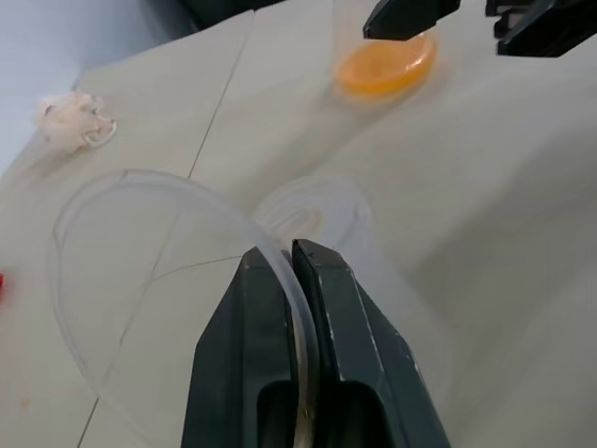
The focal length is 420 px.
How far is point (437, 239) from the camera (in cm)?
26.0
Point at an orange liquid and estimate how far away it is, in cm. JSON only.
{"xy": [384, 65], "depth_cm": 39.0}
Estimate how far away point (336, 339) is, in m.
0.062
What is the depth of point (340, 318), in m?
0.065
